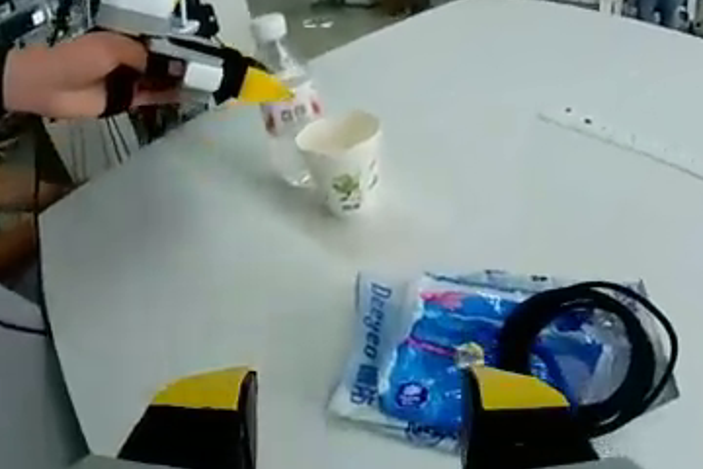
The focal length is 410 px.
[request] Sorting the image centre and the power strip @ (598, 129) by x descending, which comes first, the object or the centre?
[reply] the object
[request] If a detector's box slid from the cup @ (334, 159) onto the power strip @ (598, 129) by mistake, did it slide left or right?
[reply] right
